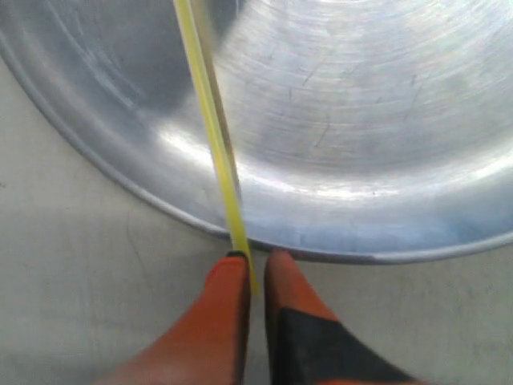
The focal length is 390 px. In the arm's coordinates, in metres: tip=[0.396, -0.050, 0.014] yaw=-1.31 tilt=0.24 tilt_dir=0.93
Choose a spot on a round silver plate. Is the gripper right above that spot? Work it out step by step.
Round silver plate: at (369, 107)
Where the gripper would land: (268, 254)
Offset right in the picture ≈ 0.033 m
Offset up in the picture ≈ 0.051 m
Picture right, in the arm's axes = (cos(yaw), sin(yaw)) = (cos(-1.31), sin(-1.31)) = (0.258, -0.966)
Picture up, in the arm's axes = (-sin(yaw), cos(yaw)) = (0.966, 0.258)
Move = offset right · picture right + offset up · picture up = 0.033 · (0.258, -0.966) + 0.051 · (0.966, 0.258) = (0.058, -0.019) m
Target = tip + move = (0.396, -0.050) + (0.058, -0.019) = (0.454, -0.069) m
Length of the move = √(0.058² + (-0.019)²) = 0.061 m
Lined up (within 0.02 m)? 0.061 ≥ 0.02, so no
